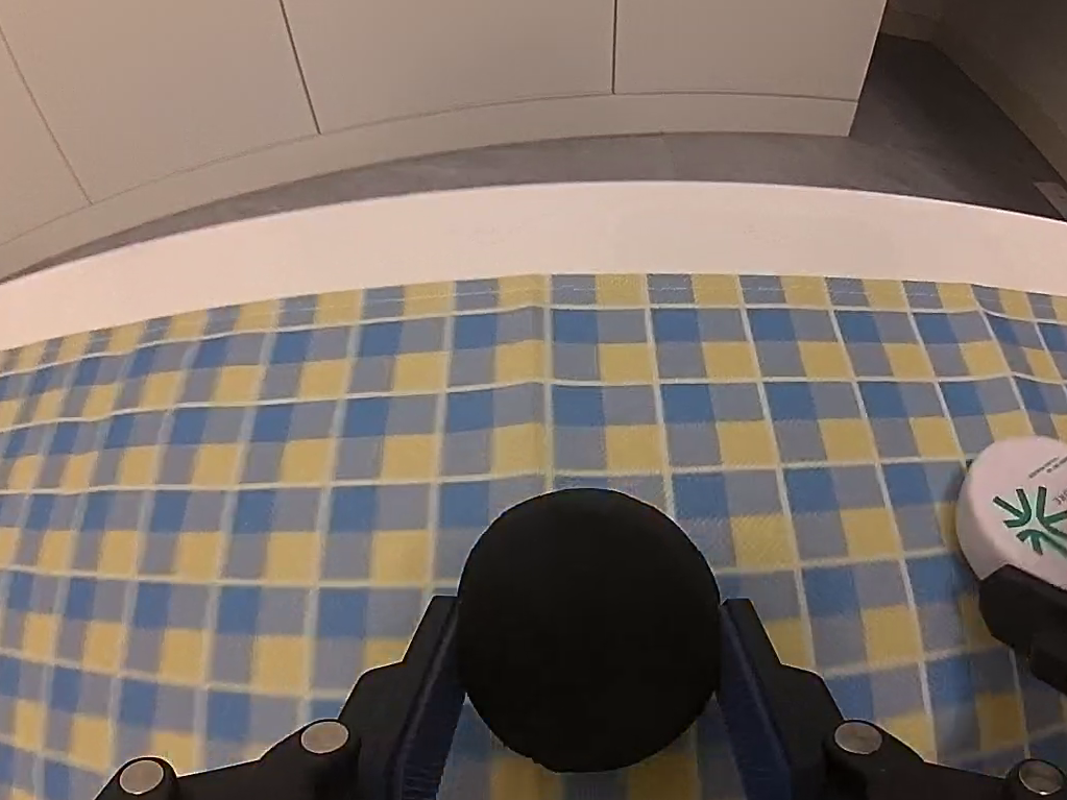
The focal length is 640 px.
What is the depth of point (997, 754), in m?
0.115
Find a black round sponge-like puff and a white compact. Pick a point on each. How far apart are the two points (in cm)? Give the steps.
Black round sponge-like puff: pixel (587, 608), depth ≈ 10.6 cm
White compact: pixel (1045, 509), depth ≈ 12.5 cm
Gap in the image plane ≈ 11.1 cm
Depth gap = 12.5 − 10.6 = 1.9 cm
Straight-line distance = √(gap in the image plane² + depth gap²) = √(11.1² + 1.9²) = 11.3 cm
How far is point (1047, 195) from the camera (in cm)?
97.0
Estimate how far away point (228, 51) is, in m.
0.688
